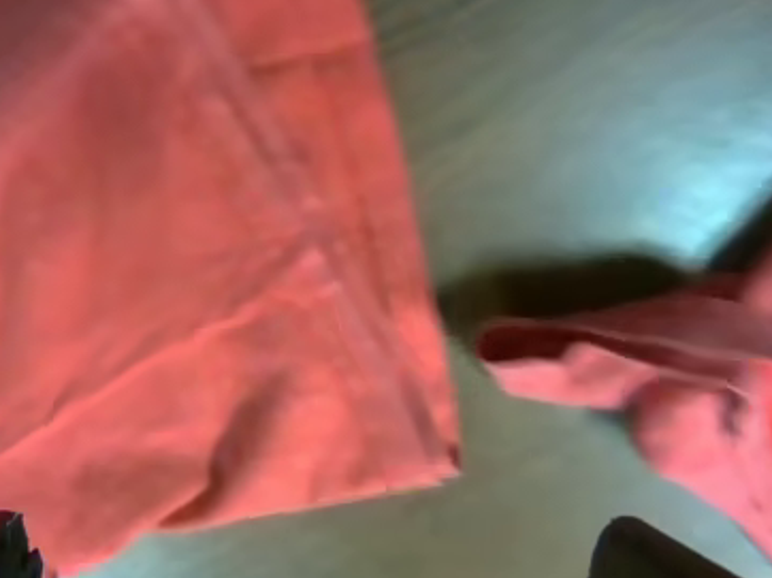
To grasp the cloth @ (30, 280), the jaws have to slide left.
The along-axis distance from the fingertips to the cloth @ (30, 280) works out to 11.6cm.
